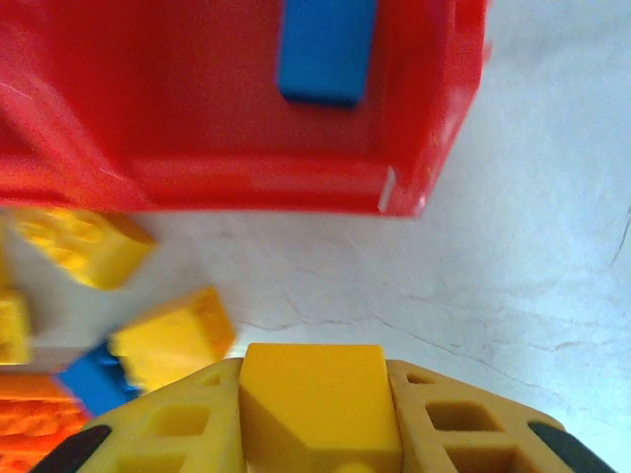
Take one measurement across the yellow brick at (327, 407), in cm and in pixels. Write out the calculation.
Real size ≈ 2.8 cm
Edge pixels: (240, 407), (393, 407)
Size in pixels = 393 − 240 = 153 px
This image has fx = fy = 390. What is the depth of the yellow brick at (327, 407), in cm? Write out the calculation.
Distance from the camera = focal length × real size / size in pixels = 390 × 2.8 / 153 = 7.1 cm
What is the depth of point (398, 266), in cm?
18.6
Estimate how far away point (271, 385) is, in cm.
7.5
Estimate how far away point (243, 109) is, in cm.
17.2
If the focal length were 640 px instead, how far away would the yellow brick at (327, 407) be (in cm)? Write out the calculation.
Distance from the camera = focal length × real size / size in pixels = 640 × 2.8 / 153 = 11.7 cm
